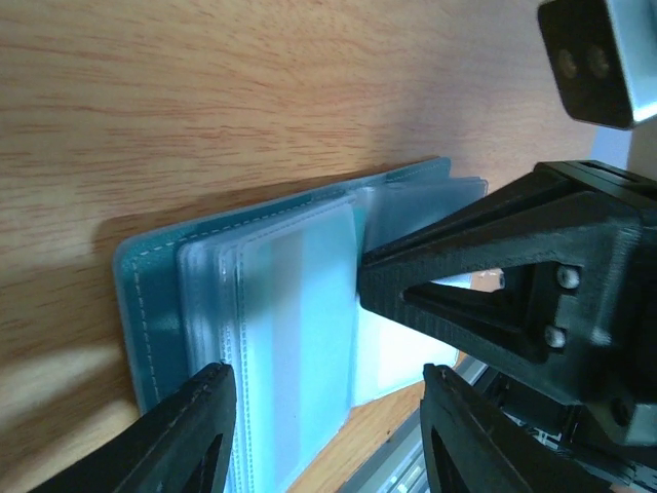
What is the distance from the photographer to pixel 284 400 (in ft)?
0.398

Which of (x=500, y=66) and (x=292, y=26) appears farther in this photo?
(x=500, y=66)

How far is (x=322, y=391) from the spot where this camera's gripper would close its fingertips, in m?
0.047

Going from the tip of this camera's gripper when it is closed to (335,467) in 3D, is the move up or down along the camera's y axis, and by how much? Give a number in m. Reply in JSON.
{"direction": "down", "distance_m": 0.075}

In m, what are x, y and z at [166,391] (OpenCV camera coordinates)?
(-0.038, 0.036, 0.096)

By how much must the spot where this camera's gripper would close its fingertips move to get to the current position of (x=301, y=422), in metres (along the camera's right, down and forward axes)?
(-0.009, 0.025, 0.037)

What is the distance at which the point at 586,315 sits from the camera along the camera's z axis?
0.116 metres

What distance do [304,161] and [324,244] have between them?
2.5 centimetres

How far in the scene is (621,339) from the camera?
117 mm

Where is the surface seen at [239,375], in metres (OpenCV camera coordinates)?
(-0.022, 0.034, 0.102)

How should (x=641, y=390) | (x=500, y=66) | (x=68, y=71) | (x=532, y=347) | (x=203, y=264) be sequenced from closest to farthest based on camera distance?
(x=68, y=71) → (x=203, y=264) → (x=641, y=390) → (x=532, y=347) → (x=500, y=66)

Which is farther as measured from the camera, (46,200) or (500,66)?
(500,66)

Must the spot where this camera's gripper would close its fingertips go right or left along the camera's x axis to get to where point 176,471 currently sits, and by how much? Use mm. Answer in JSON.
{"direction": "left", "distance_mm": 26}

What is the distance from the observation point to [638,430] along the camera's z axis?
0.363 feet

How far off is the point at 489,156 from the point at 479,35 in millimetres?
76

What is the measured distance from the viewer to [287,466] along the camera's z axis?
133mm

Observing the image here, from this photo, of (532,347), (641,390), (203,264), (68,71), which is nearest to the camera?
(68,71)

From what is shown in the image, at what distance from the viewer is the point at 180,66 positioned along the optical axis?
83 millimetres

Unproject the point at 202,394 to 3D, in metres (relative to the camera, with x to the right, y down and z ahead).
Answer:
(-0.024, 0.030, 0.078)

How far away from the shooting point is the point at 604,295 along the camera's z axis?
0.111 meters

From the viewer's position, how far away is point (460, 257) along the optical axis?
0.408 feet

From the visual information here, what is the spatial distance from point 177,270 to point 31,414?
39 millimetres

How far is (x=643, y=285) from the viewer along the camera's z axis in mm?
110

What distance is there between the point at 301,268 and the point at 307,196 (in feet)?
0.074

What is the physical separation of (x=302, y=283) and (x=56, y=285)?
0.059 metres

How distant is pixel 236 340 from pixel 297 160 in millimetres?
53

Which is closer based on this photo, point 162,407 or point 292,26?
point 162,407
